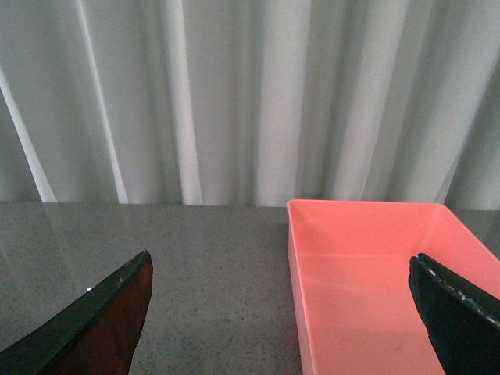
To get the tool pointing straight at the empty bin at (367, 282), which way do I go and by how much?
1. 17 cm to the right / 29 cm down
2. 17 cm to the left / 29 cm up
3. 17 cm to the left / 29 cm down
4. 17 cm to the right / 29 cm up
1
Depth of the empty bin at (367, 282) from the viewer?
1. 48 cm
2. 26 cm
1
